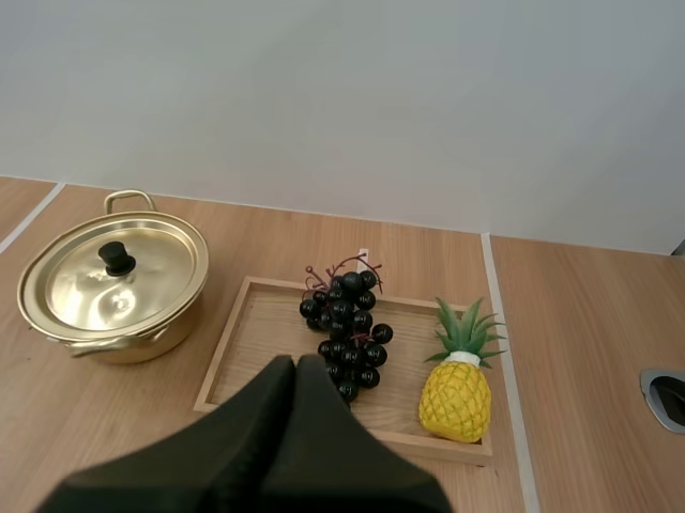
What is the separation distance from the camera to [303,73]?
51.0cm

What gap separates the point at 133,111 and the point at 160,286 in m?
0.286

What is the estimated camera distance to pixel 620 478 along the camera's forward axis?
41.6 cm

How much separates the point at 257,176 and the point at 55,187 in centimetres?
34.3

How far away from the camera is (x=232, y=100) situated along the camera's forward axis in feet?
1.788

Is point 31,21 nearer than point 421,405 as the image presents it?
No

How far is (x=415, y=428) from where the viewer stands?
43.0cm

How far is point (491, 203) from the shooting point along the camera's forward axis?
0.614m

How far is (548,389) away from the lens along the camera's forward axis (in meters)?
0.493

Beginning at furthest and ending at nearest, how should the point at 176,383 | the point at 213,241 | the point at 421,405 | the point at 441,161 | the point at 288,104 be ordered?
the point at 213,241 → the point at 441,161 → the point at 288,104 → the point at 176,383 → the point at 421,405

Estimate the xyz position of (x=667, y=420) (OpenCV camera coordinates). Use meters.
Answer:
(0.364, 0.181, 0.465)

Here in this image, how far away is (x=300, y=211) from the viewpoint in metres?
0.665

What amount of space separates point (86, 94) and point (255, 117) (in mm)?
234

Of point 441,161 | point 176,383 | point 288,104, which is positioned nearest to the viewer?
point 176,383

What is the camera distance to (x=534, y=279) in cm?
60.6

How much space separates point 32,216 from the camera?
2.070 ft

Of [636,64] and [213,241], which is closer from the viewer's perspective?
[636,64]

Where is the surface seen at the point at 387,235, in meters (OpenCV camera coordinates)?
(0.066, -0.039, 0.640)

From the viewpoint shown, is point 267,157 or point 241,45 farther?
point 267,157

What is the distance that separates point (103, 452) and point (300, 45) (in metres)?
0.490

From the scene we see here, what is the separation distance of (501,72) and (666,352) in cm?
41.8

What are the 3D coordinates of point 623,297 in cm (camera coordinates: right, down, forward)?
(40.2, 5.4, 59.4)

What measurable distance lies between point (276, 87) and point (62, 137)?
0.345 meters
